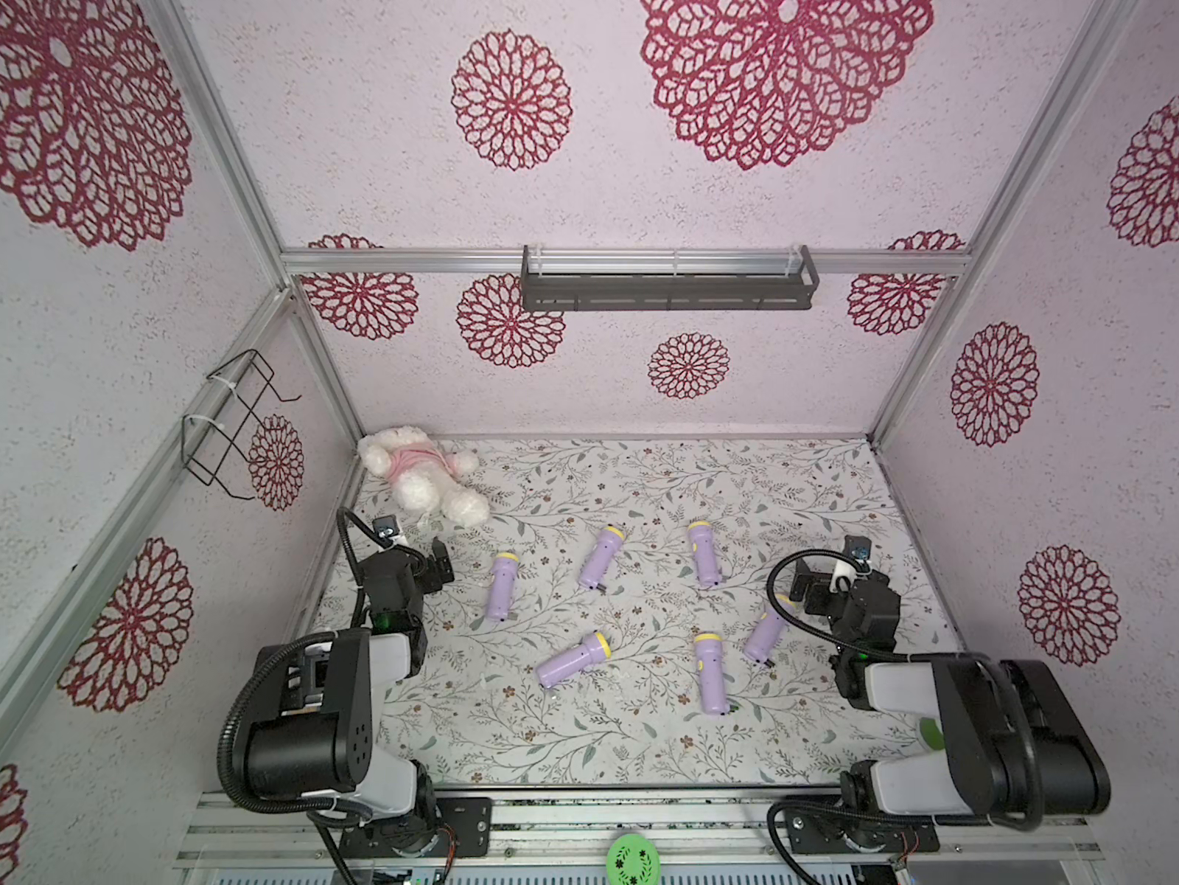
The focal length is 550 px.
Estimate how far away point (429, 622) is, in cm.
95.3
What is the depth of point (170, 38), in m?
0.700
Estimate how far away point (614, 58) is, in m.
0.737
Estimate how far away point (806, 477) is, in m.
1.170
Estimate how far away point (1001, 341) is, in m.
0.913
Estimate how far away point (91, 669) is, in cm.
61.2
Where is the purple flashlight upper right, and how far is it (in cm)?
(701, 534), 104.5 cm
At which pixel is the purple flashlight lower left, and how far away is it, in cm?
(598, 648), 88.6 cm
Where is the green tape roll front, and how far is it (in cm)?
(631, 858), 69.1 cm
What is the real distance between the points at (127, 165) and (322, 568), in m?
0.678
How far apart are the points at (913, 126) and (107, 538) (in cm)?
118.6
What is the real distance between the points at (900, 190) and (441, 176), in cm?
72.7
